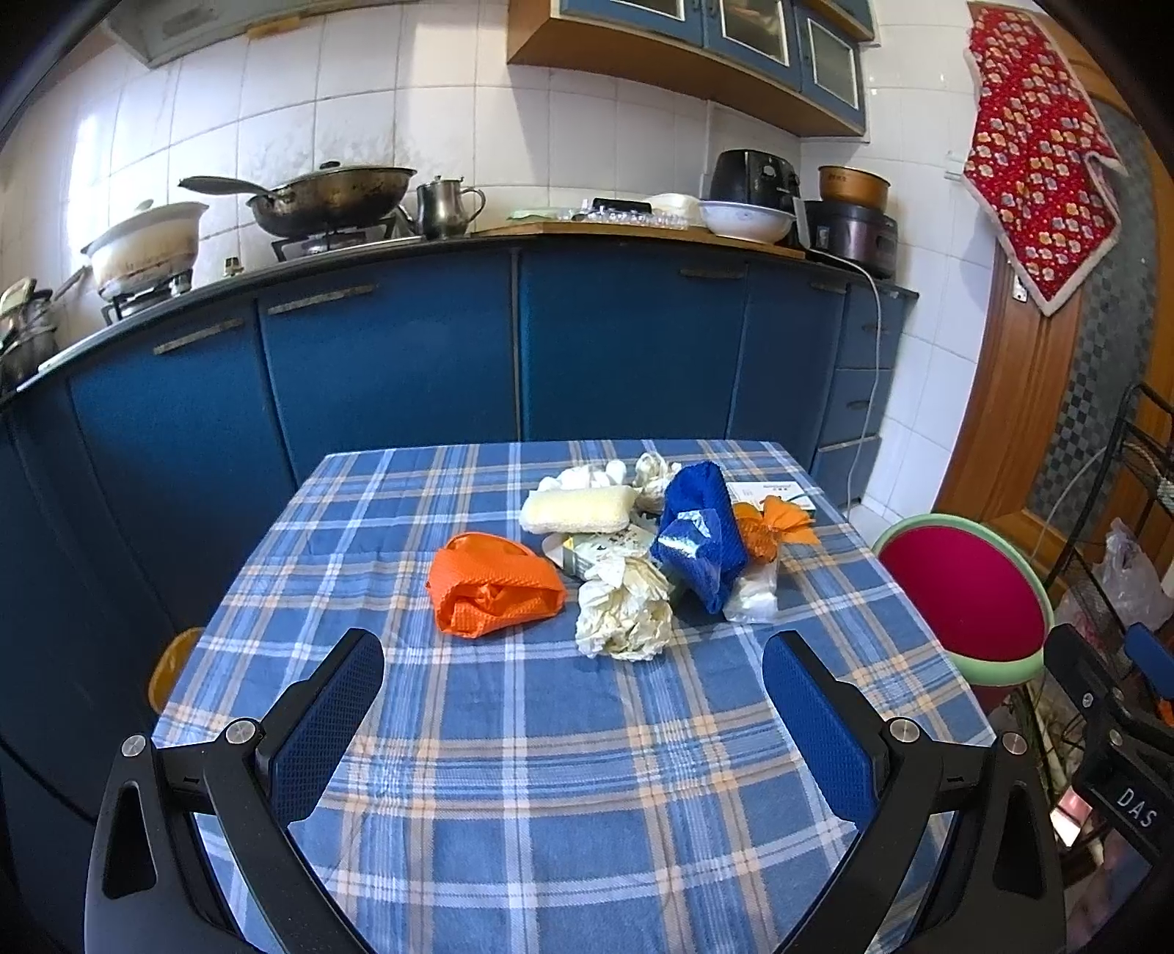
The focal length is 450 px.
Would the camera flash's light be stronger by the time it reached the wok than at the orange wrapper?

no

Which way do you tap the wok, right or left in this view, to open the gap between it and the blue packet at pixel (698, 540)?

left

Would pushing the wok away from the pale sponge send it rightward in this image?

no

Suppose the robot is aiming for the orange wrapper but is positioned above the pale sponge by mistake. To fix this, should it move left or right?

right

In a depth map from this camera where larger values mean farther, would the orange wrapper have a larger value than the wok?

no

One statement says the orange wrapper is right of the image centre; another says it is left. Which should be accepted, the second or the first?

the first

